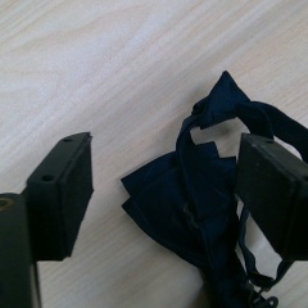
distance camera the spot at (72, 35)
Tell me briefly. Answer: Close to 14.1 cm.
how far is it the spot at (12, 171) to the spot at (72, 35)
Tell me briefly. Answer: Straight line: 7.5 cm.
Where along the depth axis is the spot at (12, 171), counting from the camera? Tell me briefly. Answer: 13.4 cm, roughly.
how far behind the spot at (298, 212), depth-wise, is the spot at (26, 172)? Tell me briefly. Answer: 6.2 cm, approximately.
